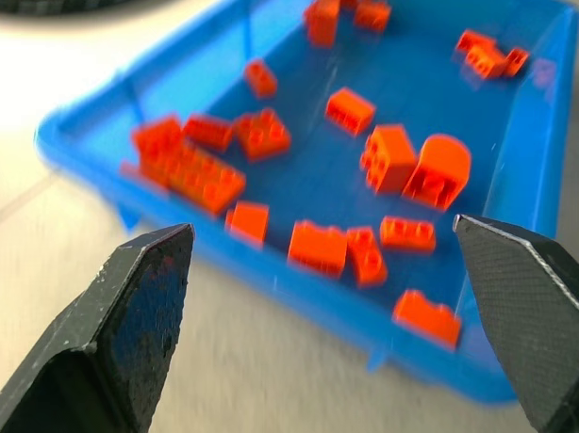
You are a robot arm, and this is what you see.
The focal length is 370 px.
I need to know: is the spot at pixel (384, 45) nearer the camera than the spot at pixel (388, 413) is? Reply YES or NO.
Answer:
NO.
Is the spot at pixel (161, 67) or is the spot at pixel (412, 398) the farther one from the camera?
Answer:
The spot at pixel (161, 67).
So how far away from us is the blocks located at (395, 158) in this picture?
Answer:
0.218 metres.
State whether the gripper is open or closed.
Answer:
The gripper is open, with its two fingers spread wide apart.
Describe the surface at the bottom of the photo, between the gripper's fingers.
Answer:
It is a plain, light beige or greyish surface.
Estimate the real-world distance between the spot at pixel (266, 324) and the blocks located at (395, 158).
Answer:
0.119 metres.
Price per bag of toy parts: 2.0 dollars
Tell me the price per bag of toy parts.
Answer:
The price is 2.0 dollars per bag.
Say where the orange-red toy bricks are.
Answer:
In the blue tray
